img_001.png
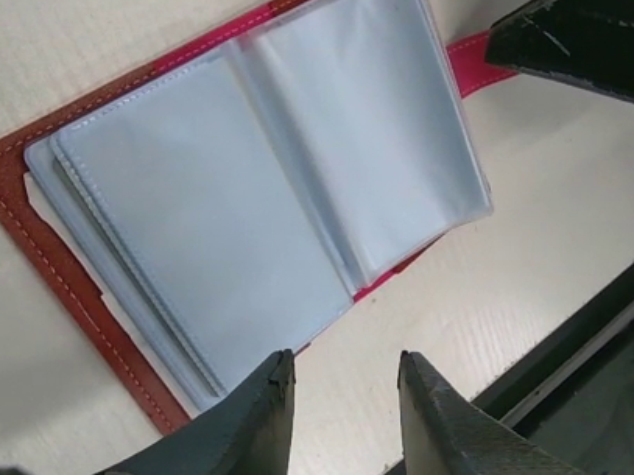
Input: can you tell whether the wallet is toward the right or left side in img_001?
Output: left
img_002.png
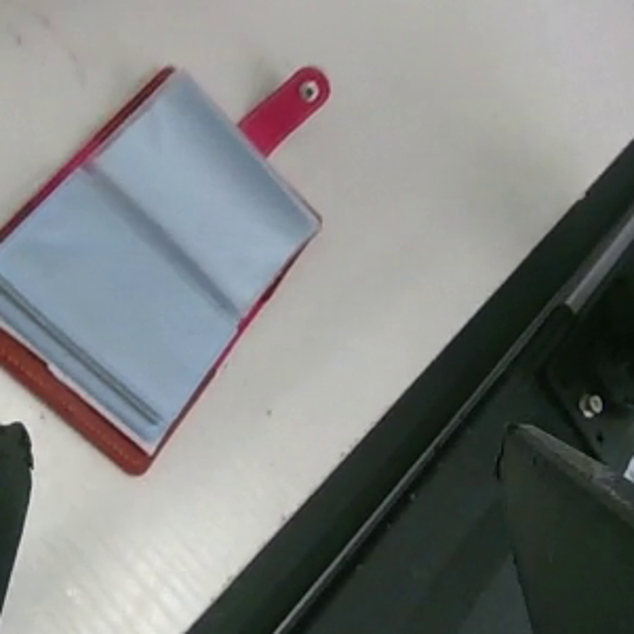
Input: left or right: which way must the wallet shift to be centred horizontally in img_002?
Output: right
